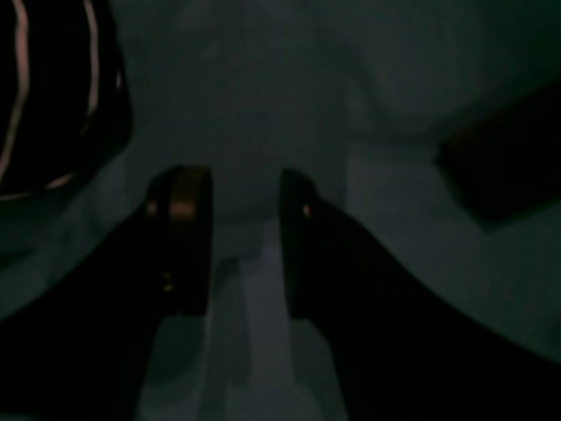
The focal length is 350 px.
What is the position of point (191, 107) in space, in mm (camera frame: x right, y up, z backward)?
(-42, 49, -160)

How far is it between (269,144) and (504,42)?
11.1 cm

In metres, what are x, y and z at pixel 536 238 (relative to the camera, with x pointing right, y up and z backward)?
(0.109, -0.012, -0.160)

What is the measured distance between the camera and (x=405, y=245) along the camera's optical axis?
160mm

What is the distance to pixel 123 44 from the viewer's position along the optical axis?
0.160m

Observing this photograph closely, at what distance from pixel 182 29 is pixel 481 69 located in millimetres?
137

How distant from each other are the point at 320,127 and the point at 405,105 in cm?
3.8

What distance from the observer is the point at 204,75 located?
0.161 m

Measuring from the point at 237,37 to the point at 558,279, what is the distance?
0.579 ft

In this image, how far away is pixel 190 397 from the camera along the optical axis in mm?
158

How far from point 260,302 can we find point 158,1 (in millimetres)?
151

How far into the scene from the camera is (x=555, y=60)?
0.162m

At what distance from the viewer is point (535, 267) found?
159mm

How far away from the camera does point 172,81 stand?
16.0cm

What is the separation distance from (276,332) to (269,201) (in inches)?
2.37

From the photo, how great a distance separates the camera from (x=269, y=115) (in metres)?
0.161

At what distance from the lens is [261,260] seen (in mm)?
160

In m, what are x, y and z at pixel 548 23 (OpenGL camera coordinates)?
(0.116, 0.081, -0.162)
